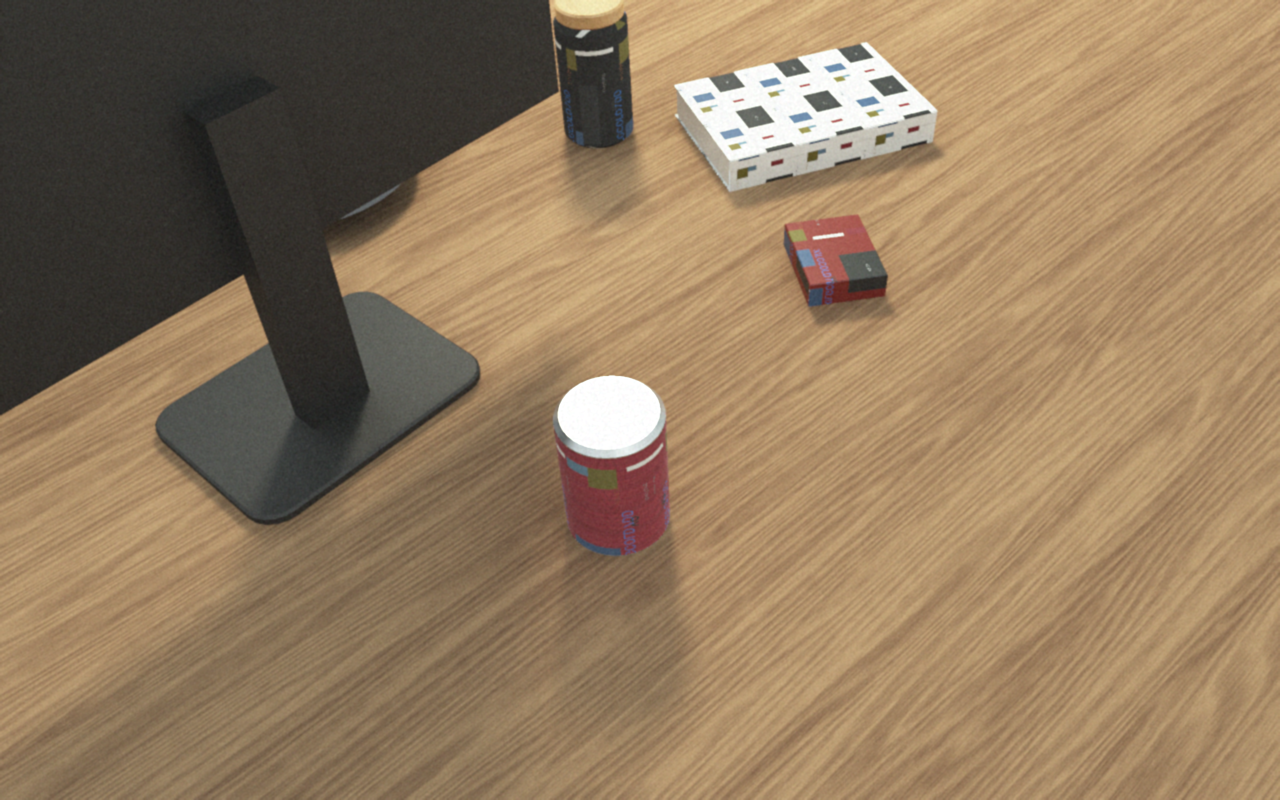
Work out how far the point at (15, 730) is from the camera's viewpoint. Give it in centimeters. Round it. Leave out the unit. -> 73
closest to cam between the point at (860, 58) and the can seen at (613, 464)? -> can seen at (613, 464)
the camera and the book seen at (802, 115) more than 50 cm apart? -> Yes.
What's the distance from my viewpoint to the monitor seen at (235, 183) (centimeters)? Round it. Leave out the unit. -> 74
distance from camera to the box seen at (834, 260) (centimeters)? Round it. Leave out the unit. -> 99
whether the point at (289, 463) is farther from the viewer than the point at (813, 42) -> No.
